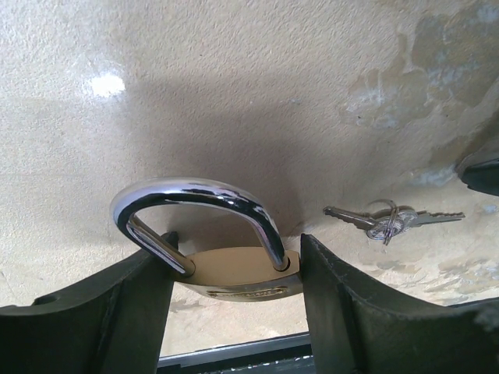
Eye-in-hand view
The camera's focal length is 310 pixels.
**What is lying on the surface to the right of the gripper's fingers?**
It is a small set of metal keys on a ring.

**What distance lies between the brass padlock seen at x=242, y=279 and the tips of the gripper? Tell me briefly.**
roughly 2.7 centimeters

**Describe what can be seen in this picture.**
A dark two-fingered gripper is at a padlock with a brass-coloured body and a shiny metal shackle. It is over a beige surface with grey worn or stained patches. A small bunch of keys lies to the right, and part of a dark object shows at the right edge.

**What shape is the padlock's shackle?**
A curved U shape

